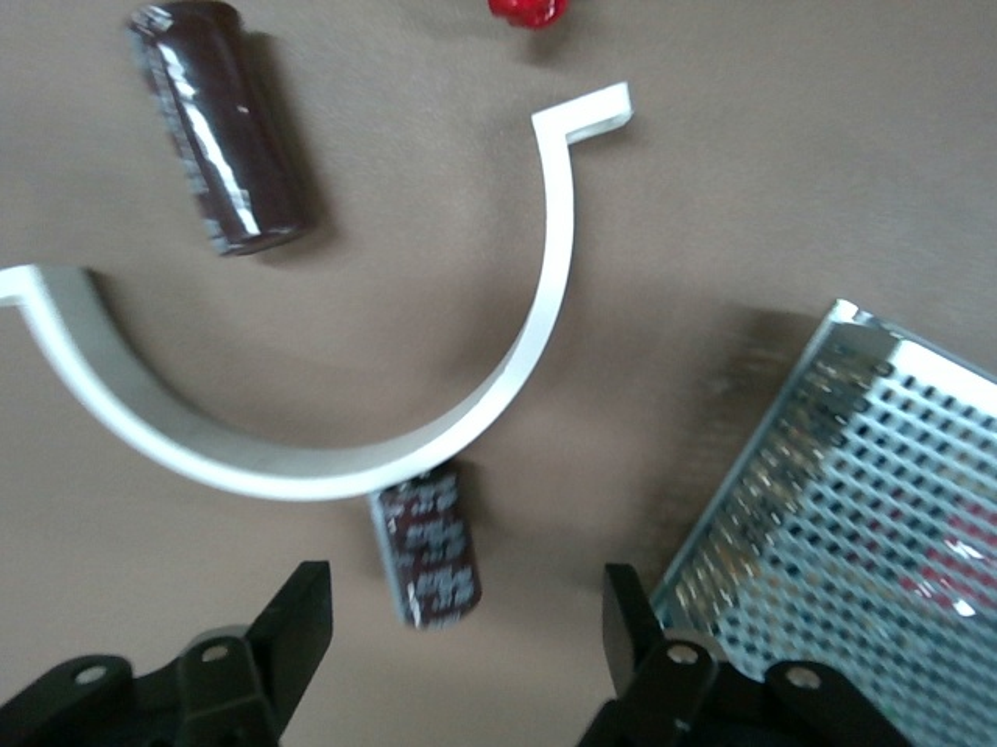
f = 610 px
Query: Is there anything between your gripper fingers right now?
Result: No, the gripper is open and isn't holding anything.
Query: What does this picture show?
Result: It shows a few parts on a plain brownish surface, seen from above an open black gripper.
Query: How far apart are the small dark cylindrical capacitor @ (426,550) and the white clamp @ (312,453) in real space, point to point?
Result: approx. 52 mm
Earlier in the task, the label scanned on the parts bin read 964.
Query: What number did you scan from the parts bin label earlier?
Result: It was 964.
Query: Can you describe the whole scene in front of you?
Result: A curved white bracket-like piece lies on a brownish surface, with a dark brown cylinder above it and another partly hidden beneath its lower edge. A perforated metal case sits at the right, and a small part of a shiny red object shows at the top. My two black gripper fingers are visible along the bottom.
